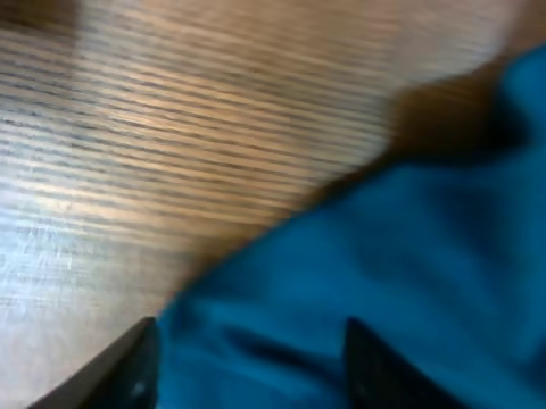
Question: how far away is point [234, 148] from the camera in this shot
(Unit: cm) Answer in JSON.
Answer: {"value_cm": 10.2}

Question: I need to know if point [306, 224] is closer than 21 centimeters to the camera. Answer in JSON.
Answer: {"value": true}

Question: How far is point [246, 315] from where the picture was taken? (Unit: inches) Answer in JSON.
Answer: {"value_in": 4.8}

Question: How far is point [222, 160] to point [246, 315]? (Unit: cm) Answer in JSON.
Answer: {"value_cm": 5.3}

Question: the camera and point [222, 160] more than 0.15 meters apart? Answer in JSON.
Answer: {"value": false}

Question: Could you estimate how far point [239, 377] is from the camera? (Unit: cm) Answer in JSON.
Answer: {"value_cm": 13.3}

